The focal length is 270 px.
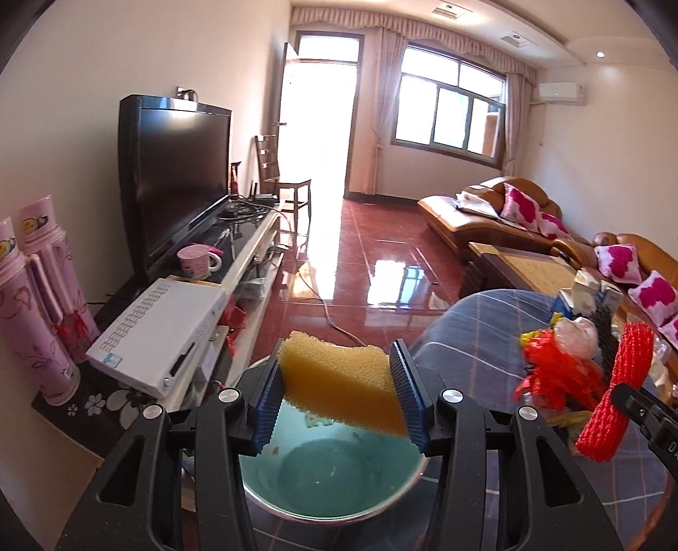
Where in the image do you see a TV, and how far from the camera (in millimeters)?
(174, 177), 675 millimeters

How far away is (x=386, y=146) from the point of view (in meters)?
3.243

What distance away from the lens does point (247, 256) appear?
90.4 cm

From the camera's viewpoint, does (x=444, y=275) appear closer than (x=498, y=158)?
Yes

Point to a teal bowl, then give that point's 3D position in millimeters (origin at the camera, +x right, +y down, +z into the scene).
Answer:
(330,475), at (-14, 326, 345)

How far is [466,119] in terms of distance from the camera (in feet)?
10.115

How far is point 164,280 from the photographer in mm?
620

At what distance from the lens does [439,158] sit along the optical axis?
10.915ft

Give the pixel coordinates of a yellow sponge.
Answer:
[340, 385]

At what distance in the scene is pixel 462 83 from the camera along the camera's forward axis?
9.166 ft

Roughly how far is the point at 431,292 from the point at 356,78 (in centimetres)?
288.7

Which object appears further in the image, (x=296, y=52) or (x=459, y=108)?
(x=459, y=108)

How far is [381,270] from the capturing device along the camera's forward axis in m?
1.904

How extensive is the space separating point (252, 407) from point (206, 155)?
3.549 feet

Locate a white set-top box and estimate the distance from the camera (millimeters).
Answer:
(158, 323), 475 millimeters

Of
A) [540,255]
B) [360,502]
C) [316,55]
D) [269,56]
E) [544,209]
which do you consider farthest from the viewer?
[316,55]

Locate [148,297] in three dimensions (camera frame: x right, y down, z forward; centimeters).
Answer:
(-48.2, 5.3, 54.6)

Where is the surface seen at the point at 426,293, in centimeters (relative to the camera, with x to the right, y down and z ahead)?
(58.0, 11.6, 170.5)

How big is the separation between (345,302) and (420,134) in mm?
2933

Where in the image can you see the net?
[631, 360]

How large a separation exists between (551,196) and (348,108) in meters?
2.990

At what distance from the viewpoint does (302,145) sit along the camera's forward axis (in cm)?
323.9
